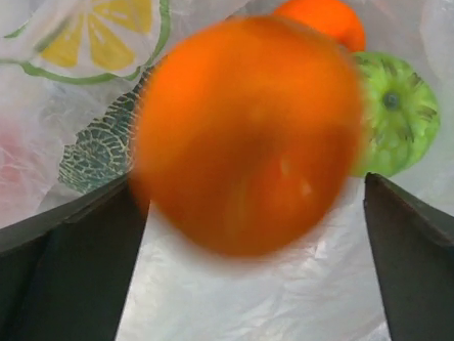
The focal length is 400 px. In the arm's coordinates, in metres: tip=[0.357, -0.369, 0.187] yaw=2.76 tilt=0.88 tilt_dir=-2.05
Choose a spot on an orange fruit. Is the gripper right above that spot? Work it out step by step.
Orange fruit: at (247, 142)
Going straight down, the gripper lands at: (241, 153)
Gap right in the image ≈ -0.005 m
Gap up in the image ≈ 0.015 m
Image right, in the arm's axes = (cos(yaw), sin(yaw)) = (cos(2.76), sin(2.76)) = (-0.928, 0.372)
Image up, in the arm's axes = (-sin(yaw), cos(yaw)) = (-0.372, -0.928)
Move = gap right × image right + gap up × image up = -0.005 × (-0.928, 0.372) + 0.015 × (-0.372, -0.928) = (-0.001, -0.016) m
Goal = tip + move = (0.357, -0.369) + (-0.001, -0.016) = (0.356, -0.385) m
Length of the move = √((-0.001)² + (-0.016)²) = 0.016 m
Lined up (within 0.02 m)? 0.016 < 0.02, so yes
